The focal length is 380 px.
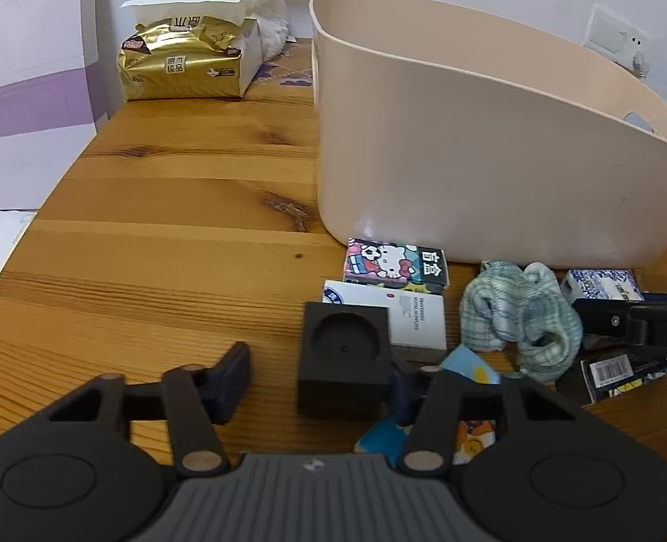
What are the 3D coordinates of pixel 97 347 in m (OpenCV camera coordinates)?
(-0.120, 0.040, 0.162)

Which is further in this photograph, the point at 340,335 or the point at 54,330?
the point at 54,330

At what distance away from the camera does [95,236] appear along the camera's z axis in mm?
209

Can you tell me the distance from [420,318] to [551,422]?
0.360ft

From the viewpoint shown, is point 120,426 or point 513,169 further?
point 513,169

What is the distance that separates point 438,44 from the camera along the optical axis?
275 millimetres

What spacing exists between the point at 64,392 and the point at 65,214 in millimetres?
141

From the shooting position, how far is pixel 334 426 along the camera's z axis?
15.3 cm

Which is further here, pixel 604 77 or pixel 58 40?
pixel 58 40

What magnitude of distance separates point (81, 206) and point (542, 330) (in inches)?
11.54

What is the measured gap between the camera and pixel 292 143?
28.9 centimetres

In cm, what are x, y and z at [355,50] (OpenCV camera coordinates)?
(0.9, -7.9, 12.0)

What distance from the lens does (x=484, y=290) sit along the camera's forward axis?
0.498 ft

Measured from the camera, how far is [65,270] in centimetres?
18.9

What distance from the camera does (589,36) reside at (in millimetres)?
440

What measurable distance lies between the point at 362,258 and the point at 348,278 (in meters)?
0.013

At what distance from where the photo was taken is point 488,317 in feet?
0.494
